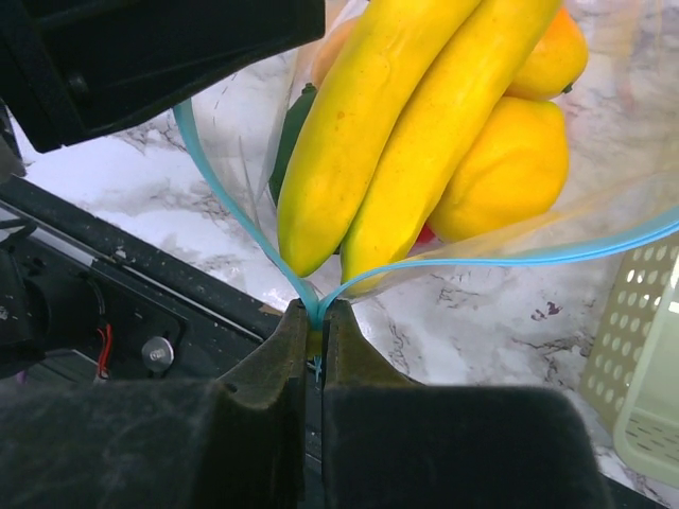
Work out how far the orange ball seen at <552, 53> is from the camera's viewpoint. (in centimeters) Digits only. 18.2
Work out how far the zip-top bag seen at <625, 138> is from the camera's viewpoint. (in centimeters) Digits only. 29.3
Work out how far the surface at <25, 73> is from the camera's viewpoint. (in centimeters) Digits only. 8.0
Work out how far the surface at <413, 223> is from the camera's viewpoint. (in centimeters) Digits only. 17.5
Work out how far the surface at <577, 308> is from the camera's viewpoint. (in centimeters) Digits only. 29.8
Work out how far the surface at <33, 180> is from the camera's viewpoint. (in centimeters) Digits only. 39.2
